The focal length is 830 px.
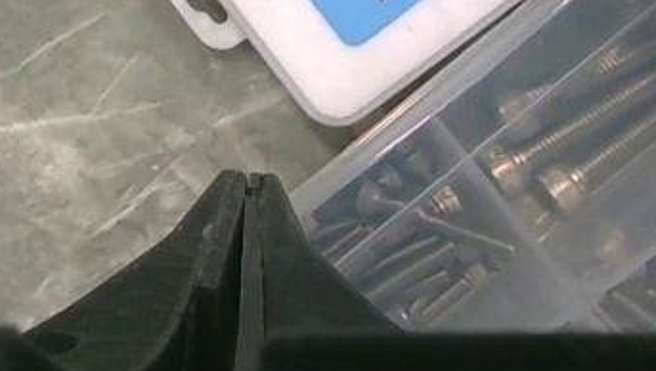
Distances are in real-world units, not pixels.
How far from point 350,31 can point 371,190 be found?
45mm

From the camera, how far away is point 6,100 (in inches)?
7.51

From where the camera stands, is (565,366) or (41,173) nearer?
(565,366)

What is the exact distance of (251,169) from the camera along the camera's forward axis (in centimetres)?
19.7

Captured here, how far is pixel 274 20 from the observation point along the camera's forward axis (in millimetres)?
155

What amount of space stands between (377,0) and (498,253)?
72 millimetres

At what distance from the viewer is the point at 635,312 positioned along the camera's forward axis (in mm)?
202

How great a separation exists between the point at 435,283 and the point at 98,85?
0.091 meters

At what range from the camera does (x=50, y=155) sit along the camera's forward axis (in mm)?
193

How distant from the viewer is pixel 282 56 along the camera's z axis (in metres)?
0.157

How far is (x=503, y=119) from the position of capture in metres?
0.187

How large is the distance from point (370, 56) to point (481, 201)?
0.053 metres

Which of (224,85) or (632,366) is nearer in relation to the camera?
(632,366)

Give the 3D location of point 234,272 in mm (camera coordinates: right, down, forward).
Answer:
(-11, 10, 100)

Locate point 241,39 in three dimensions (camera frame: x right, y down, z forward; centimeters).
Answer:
(-2.0, -3.4, 18.9)

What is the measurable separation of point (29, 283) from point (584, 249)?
0.428 ft

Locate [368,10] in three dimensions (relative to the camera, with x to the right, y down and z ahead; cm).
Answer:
(0.7, -3.3, 15.4)

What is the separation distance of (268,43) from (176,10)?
0.145ft

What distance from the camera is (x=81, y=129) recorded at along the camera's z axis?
19.3 cm

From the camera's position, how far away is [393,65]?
158 millimetres

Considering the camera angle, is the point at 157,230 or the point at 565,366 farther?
the point at 157,230
